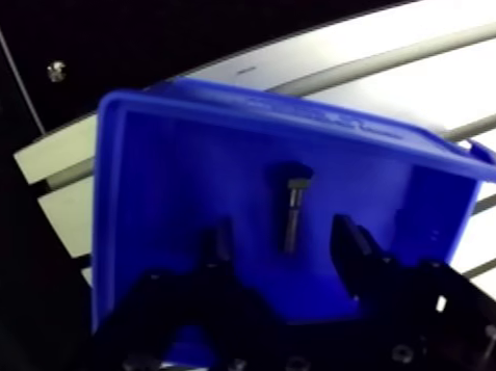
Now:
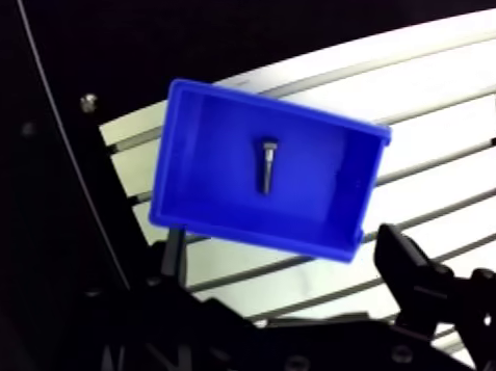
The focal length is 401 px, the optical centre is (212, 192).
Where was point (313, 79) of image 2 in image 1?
[365, 62]
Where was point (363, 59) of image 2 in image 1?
[446, 29]
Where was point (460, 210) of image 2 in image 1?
out of view
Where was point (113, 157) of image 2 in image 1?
[42, 204]
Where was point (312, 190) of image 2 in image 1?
hidden
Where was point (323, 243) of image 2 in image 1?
hidden
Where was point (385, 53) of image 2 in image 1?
[477, 19]
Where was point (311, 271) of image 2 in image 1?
hidden
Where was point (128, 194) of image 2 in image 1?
[72, 254]
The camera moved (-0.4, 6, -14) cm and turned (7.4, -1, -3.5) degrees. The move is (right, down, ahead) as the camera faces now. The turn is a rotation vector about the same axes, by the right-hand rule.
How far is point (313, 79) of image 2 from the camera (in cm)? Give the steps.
Match in image 1: (365, 62)
Lens distortion: too large to triangulate
Depth ≈ 32.2 cm
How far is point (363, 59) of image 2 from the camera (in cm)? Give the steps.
Match in image 1: (446, 29)
Lens distortion: too large to triangulate
Depth ≈ 30.7 cm
